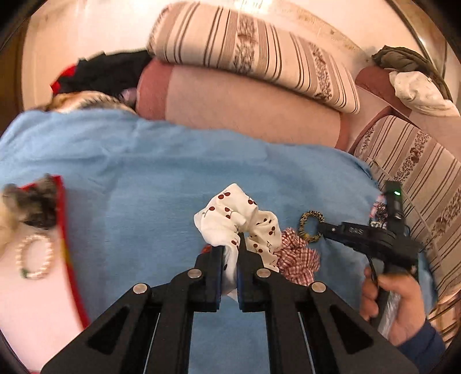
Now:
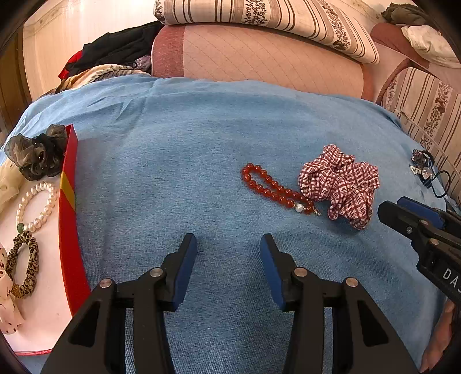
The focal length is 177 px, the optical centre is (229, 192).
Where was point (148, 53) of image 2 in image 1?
[134, 86]
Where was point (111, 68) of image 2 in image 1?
[99, 97]
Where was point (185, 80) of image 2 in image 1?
[165, 126]
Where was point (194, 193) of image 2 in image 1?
[165, 268]
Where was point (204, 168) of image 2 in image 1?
[172, 246]
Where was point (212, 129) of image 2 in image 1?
[182, 204]
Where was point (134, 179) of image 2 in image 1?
[118, 250]
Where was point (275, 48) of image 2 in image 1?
[256, 98]
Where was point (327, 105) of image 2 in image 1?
[296, 162]
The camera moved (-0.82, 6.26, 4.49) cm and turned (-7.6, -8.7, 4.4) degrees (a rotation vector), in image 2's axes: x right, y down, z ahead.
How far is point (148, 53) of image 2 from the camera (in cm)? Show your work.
Match in image 1: (134, 86)
Lens distortion: too large to triangulate
Depth by eye ~ 38.4 cm
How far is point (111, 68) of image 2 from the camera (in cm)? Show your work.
Match in image 1: (99, 97)
Lens distortion: too large to triangulate
Depth by eye ~ 32.9 cm
